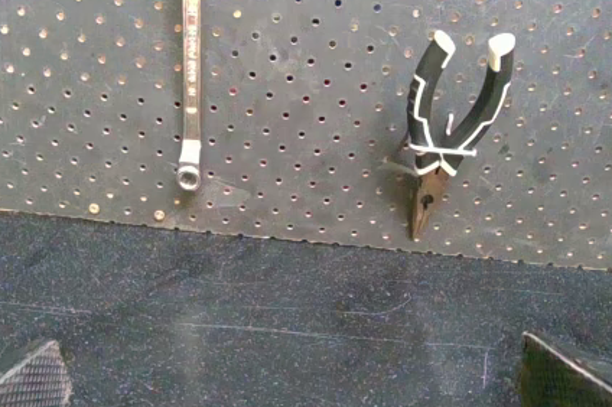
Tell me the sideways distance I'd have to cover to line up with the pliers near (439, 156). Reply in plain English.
Centering the tool tip on the pliers near (439, 156) calls for a sideways translation of 92 mm to the right.
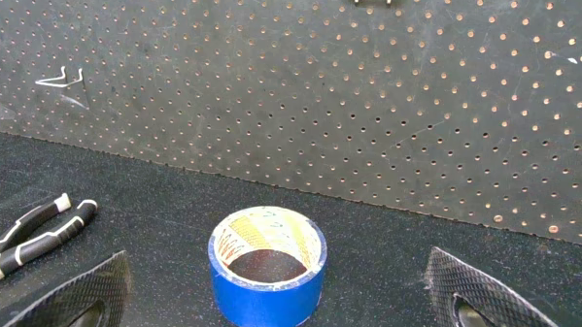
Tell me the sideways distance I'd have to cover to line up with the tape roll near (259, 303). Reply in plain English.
Centering the tool tip on the tape roll near (259, 303) calls for a sideways translation of 15 mm to the left.
